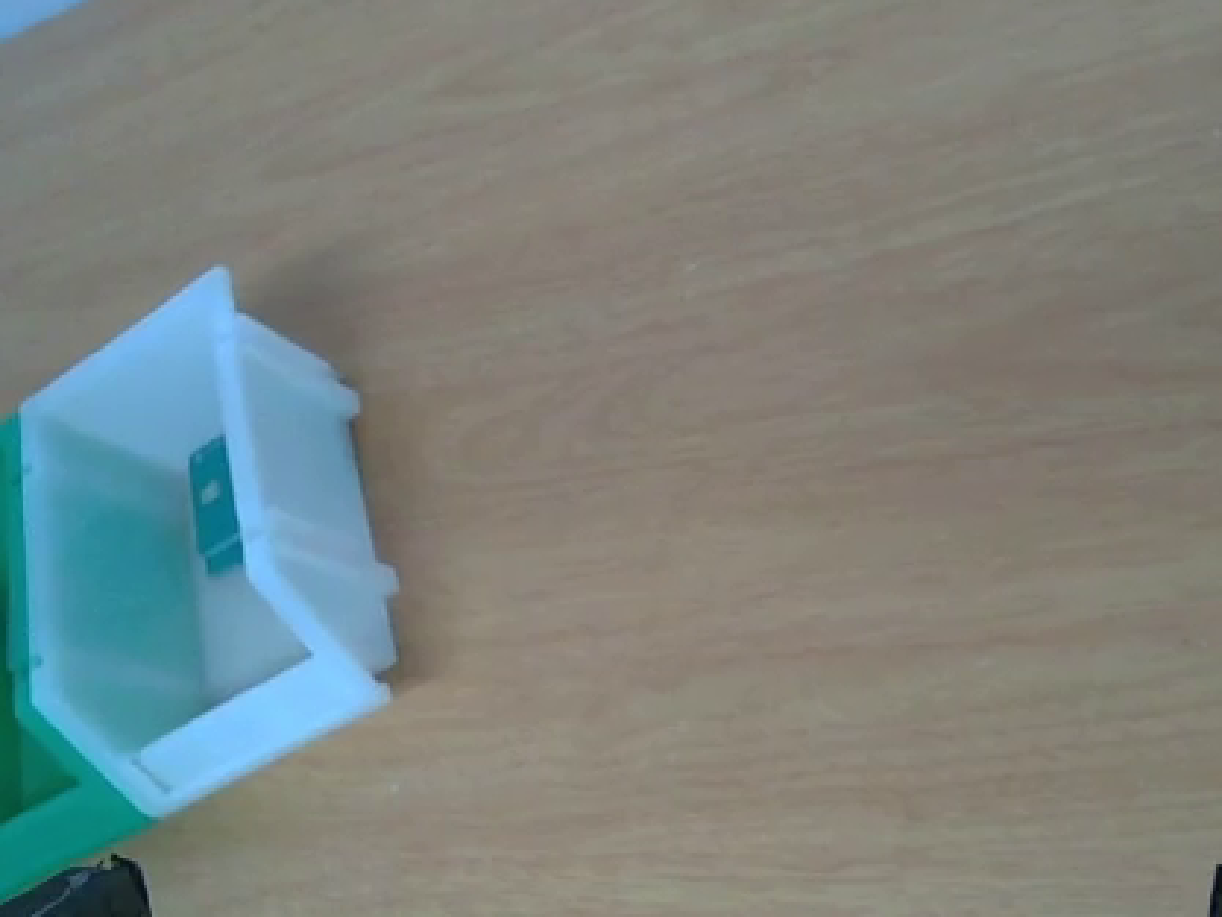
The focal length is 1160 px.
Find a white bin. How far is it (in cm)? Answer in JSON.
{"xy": [200, 640], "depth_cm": 50.5}
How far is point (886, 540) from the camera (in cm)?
37.6
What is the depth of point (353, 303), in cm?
53.2
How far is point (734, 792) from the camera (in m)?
0.375
